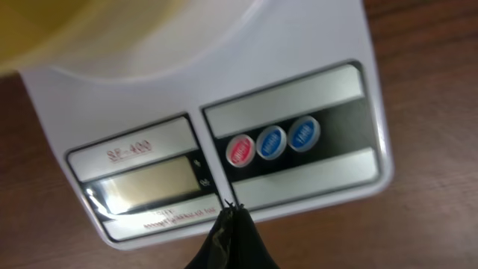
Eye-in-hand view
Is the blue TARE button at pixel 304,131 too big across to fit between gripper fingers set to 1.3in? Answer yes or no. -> No.
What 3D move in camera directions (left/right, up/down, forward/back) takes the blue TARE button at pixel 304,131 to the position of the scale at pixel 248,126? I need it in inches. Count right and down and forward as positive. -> [-1.0, -0.1, +0.1]
